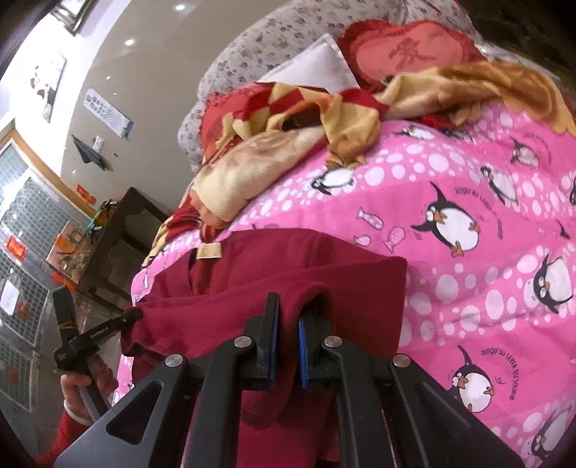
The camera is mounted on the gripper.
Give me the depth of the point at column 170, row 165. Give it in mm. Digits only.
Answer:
1330
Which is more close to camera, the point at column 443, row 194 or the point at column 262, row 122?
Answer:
point at column 443, row 194
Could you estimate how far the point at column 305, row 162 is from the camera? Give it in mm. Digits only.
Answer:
273
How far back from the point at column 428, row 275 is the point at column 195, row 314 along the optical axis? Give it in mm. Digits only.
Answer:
86
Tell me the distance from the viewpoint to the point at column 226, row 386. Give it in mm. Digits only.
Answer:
54
